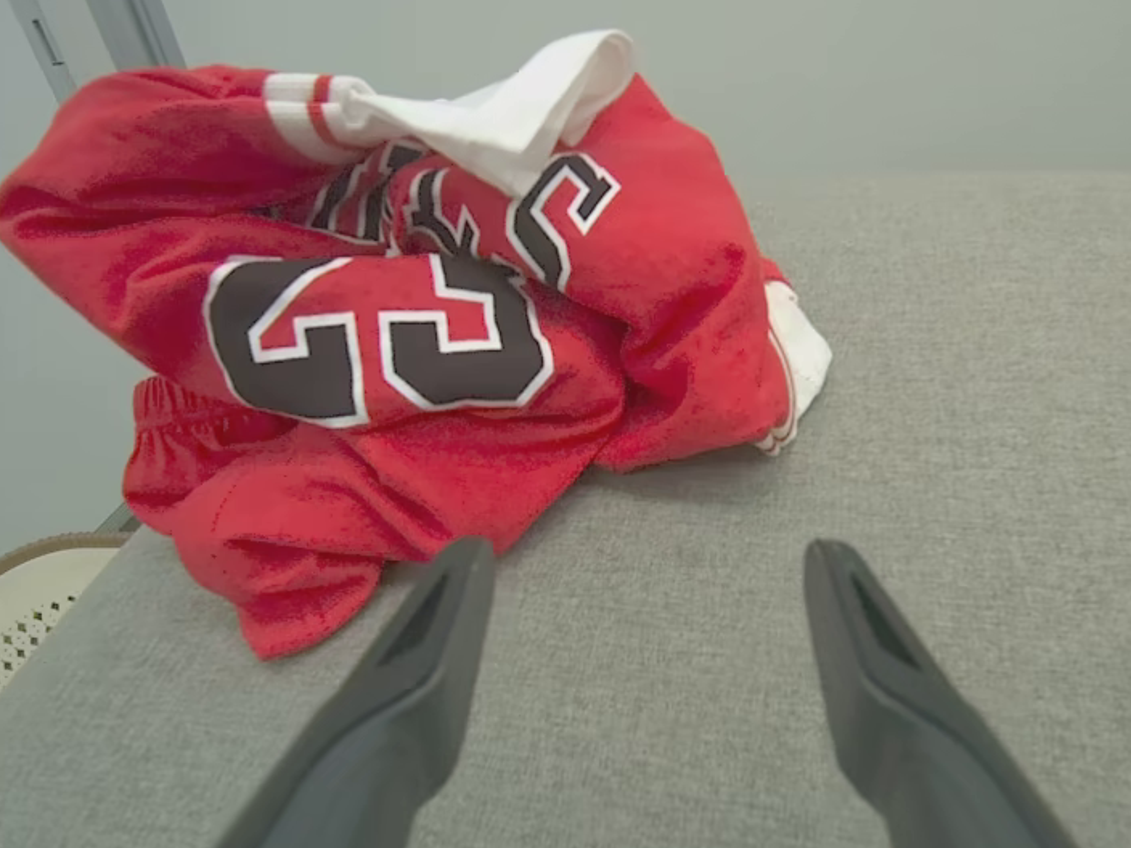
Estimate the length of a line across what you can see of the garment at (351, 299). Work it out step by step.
True span ≈ 20.0 cm
Endpoints: (137, 390), (712, 148)
Apparent span = √((712 − 137)² + (390 − 148)²) = 624 px
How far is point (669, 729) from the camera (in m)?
0.18
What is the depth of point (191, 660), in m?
0.22
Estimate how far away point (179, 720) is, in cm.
20.8
